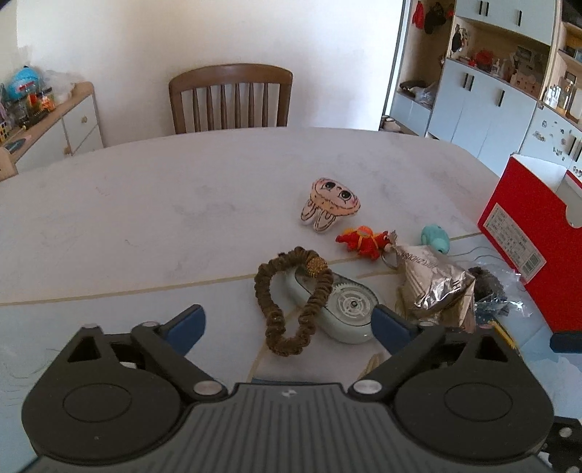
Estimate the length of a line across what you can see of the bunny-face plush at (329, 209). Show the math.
Physical size ≈ 5.2 cm
Endpoints: (318, 232), (342, 184)
Apparent size = sqrt((342 - 318)^2 + (232 - 184)^2) = 54 px
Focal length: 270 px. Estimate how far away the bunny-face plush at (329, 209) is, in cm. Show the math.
Depth = focal length * physical size / apparent size = 270 * 5.2 / 54 = 26.0 cm
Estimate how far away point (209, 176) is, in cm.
31.5
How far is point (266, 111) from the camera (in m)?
0.958
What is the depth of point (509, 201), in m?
0.234
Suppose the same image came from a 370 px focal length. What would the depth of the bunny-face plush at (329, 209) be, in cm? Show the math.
Depth = focal length * physical size / apparent size = 370 * 5.2 / 54 = 35.6 cm
